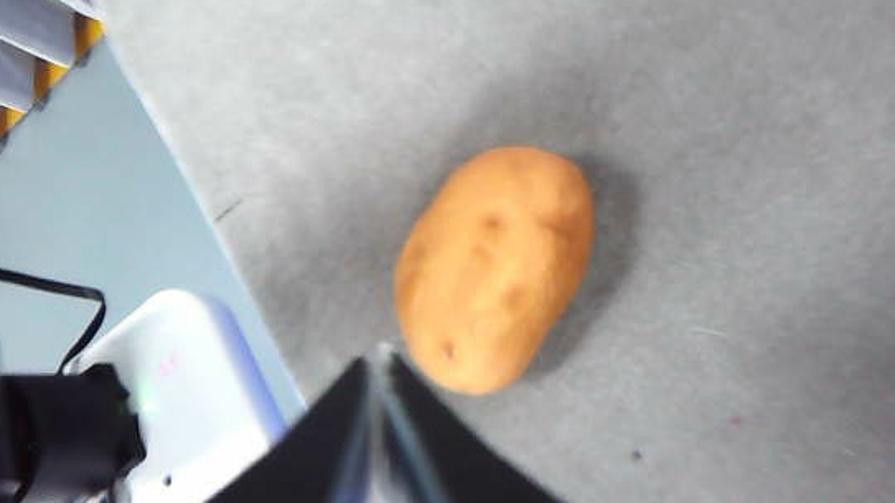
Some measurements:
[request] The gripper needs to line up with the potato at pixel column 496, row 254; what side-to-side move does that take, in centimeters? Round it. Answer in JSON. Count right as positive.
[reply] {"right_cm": 4}
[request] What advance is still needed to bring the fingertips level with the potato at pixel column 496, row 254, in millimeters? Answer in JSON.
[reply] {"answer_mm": 108}
